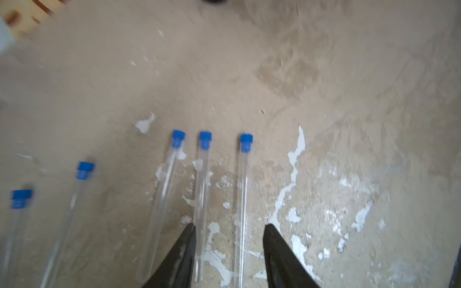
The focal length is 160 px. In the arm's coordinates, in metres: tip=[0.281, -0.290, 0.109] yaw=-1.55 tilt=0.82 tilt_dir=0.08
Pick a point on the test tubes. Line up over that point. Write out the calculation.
Test tubes: pixel (164, 189)
Spot straight below the gripper: (235, 219)
Error right in the image ≈ -0.088 m
Error up in the image ≈ 0.033 m
Image right, in the arm's axes = (cos(yaw), sin(yaw)) = (cos(-1.55), sin(-1.55)) = (0.021, -1.000)
Image up, in the arm's axes = (-sin(yaw), cos(yaw)) = (1.000, 0.021)
Move = error right × image right + error up × image up = -0.088 × (0.021, -1.000) + 0.033 × (1.000, 0.021) = (0.031, 0.089) m
Goal = tip + move = (0.281, -0.290) + (0.031, 0.089) = (0.312, -0.201) m
Length of the move = √(0.031² + 0.089²) = 0.094 m
Lined up to begin with (within 0.02 m)? 0.094 ≥ 0.02, so no
